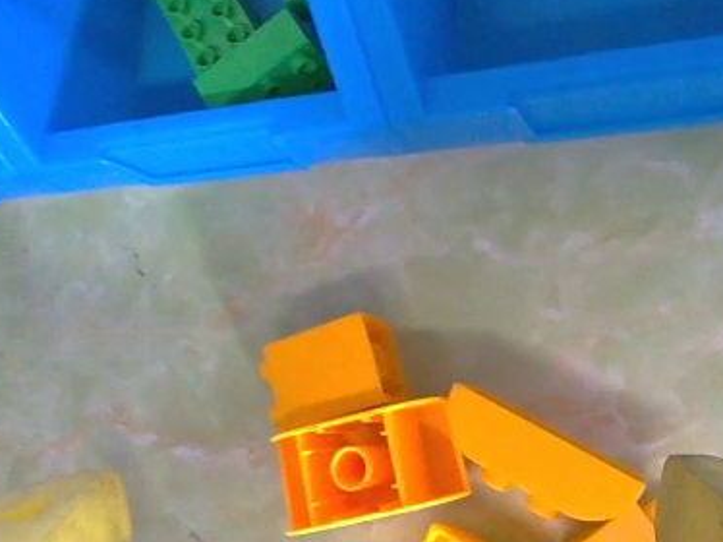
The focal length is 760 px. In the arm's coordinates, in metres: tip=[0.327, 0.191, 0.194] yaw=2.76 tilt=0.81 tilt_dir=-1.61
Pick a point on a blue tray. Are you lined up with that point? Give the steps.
Blue tray: pixel (335, 134)
Spot straight below the gripper: (557, 467)
Gap right in the picture ~ -0.061 m
Gap up in the picture ~ 0.108 m
Picture right, in the arm's axes = (cos(yaw), sin(yaw)) = (cos(2.76), sin(2.76)) = (-0.928, 0.372)
Picture up, in the arm's axes = (-sin(yaw), cos(yaw)) = (-0.372, -0.928)
Move = gap right * picture right + gap up * picture up = -0.061 * (-0.928, 0.372) + 0.108 * (-0.372, -0.928) = (0.016, -0.123) m
Target = tip + move = (0.327, 0.191) + (0.016, -0.123) = (0.343, 0.068) m
Distance to move = sqrt(0.016**2 + (-0.123)**2) = 0.124 m
Lined up (within 0.02 m)? 0.124 >= 0.02, so no
